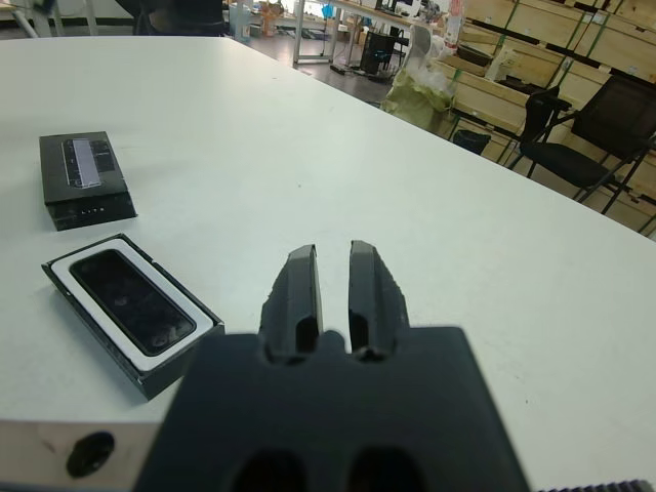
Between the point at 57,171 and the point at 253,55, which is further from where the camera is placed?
the point at 253,55

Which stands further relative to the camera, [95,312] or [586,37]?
[586,37]

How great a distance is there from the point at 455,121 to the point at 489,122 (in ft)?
0.87

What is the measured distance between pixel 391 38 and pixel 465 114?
222.0 centimetres

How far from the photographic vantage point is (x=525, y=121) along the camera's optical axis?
2.11 m

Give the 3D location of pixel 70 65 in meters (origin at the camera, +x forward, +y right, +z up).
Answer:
(0.485, -0.444, 0.327)

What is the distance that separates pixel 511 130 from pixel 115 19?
3.91 m

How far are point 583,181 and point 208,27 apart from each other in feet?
8.21

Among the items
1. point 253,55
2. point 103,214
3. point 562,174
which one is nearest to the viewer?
point 103,214

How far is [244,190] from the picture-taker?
0.32 metres

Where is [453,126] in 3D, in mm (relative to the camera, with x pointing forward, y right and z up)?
(2442, 923, 1096)

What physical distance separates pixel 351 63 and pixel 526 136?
9.691 ft

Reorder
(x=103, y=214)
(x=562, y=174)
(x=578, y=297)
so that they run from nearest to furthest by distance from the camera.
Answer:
(x=103, y=214), (x=578, y=297), (x=562, y=174)

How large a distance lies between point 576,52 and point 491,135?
26.86 inches

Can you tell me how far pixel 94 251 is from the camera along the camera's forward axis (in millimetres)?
192

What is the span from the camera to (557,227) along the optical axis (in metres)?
0.41

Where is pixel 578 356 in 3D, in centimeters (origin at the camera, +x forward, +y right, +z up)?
(24.6, 19.6, -7.6)

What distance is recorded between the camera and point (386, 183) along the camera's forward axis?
39.8 centimetres

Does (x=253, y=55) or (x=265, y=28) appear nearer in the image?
(x=253, y=55)

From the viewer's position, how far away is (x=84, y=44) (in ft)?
1.90

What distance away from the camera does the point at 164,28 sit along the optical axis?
1809 mm

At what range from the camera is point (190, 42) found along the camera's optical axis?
74.9cm

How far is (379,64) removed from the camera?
12.953 feet
